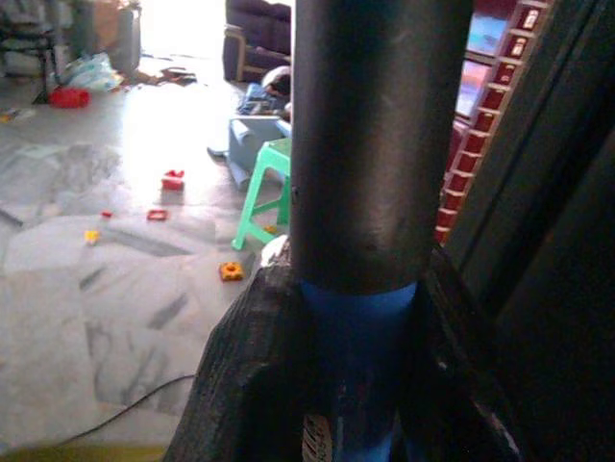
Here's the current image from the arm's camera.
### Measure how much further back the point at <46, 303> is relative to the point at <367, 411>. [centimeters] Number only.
97.3

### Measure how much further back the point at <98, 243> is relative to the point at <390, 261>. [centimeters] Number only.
123.3

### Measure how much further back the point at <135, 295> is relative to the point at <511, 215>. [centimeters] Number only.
72.8

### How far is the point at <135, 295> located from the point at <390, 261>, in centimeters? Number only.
120.5

